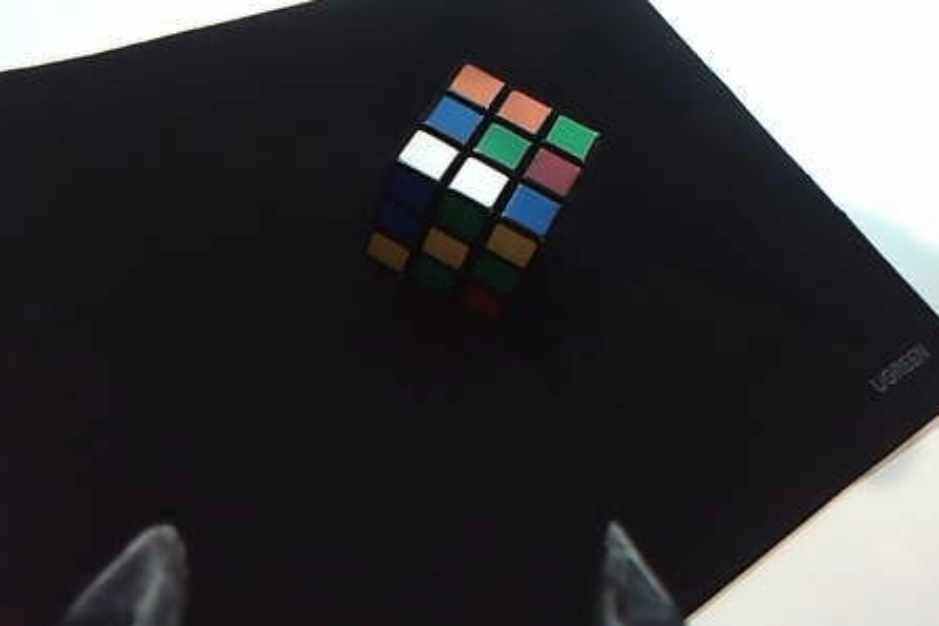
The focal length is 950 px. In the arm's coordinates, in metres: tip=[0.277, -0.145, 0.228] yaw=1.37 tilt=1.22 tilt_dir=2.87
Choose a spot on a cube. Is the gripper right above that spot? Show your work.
Cube: pixel (484, 192)
Where the gripper would land: below the image
Error right in the image ≈ 0.038 m
Error up in the image ≈ 0.170 m
Image right, in the arm's axes = (cos(yaw), sin(yaw)) = (cos(1.37), sin(1.37)) = (0.199, 0.980)
Image up, in the arm's axes = (-sin(yaw), cos(yaw)) = (-0.980, 0.199)
Move = error right × image right + error up × image up = 0.038 × (0.199, 0.980) + 0.170 × (-0.980, 0.199) = (-0.159, 0.071) m
New position = tip + move = (0.277, -0.145) + (-0.159, 0.071) = (0.118, -0.074) m
Distance to move = √((-0.159)² + 0.071²) = 0.174 m
Lined up (within 0.02 m)? 0.174 ≥ 0.02, so no
